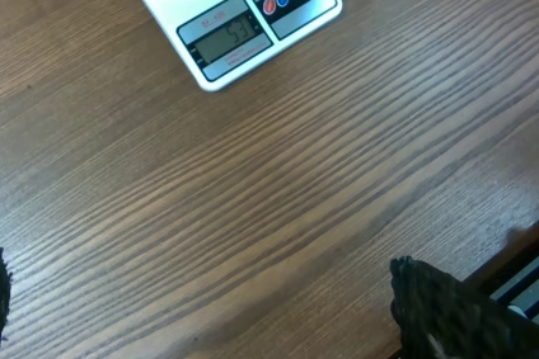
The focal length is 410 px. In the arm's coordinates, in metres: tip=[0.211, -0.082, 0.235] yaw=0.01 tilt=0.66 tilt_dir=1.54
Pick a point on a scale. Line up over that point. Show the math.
Scale: pixel (238, 5)
Going straight down, the gripper lands at: (196, 233)
Error right in the picture: about 0.031 m
Error up in the picture: about 0.194 m
Picture right, in the arm's axes = (cos(yaw), sin(yaw)) = (cos(0.01), sin(0.01)) = (1.000, 0.010)
Picture up, in the arm's axes = (-sin(yaw), cos(yaw)) = (-0.010, 1.000)
Move = error right * picture right + error up * picture up = 0.031 * (1.000, 0.010) + 0.194 * (-0.010, 1.000) = (0.029, 0.194) m
Goal = tip + move = (0.211, -0.082) + (0.029, 0.194) = (0.240, 0.112) m
Length of the move = sqrt(0.029^2 + 0.194^2) = 0.196 m
Lined up to begin with (within 0.02 m)? 0.196 >= 0.02, so no
